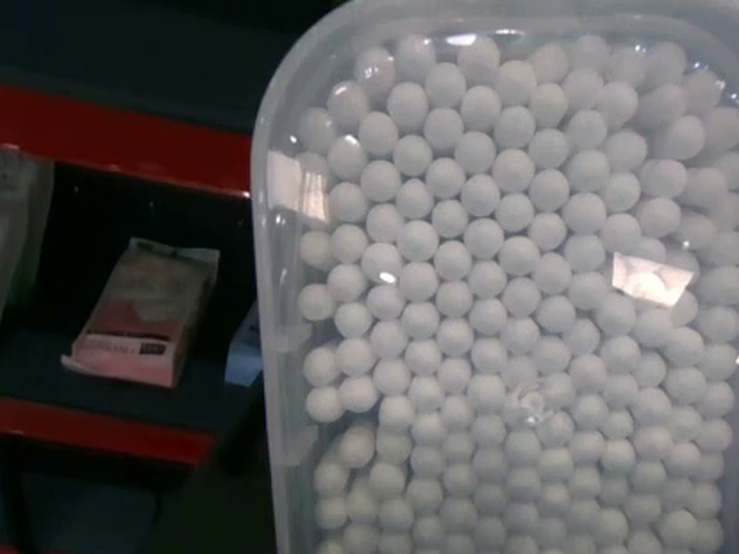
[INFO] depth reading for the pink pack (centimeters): 67.6
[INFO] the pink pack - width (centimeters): 12.3
